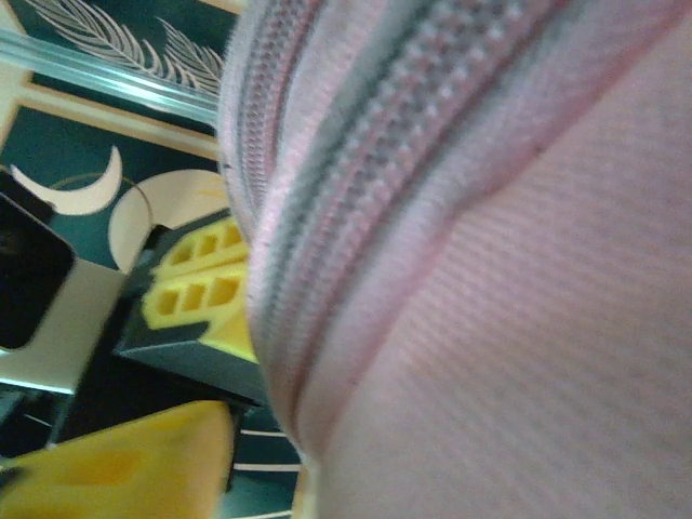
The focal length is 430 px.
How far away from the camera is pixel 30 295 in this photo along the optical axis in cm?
13.5

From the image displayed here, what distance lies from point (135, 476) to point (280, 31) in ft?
0.238

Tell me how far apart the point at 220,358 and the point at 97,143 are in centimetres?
78.0

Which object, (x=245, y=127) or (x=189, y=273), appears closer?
(x=245, y=127)

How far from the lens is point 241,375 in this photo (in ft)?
0.434

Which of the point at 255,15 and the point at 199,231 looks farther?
the point at 199,231

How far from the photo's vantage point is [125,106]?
771mm

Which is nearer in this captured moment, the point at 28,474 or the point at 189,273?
the point at 28,474

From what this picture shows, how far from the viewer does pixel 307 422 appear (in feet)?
0.249

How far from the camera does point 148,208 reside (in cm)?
75.3

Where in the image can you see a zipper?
[373,151]

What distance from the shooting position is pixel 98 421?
13.3 cm

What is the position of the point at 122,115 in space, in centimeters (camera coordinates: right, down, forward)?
(-40.4, -27.0, 76.7)

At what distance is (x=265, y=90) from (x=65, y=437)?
0.391ft

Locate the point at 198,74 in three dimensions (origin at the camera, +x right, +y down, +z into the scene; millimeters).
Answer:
(-254, -328, 732)

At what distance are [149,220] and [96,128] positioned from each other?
0.189 meters

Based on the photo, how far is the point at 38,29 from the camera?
0.682 metres

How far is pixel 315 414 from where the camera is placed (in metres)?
0.074
